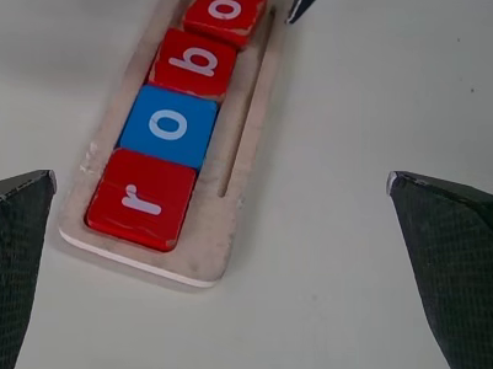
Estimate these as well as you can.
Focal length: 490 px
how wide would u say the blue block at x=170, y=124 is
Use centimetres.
About 3.1 cm
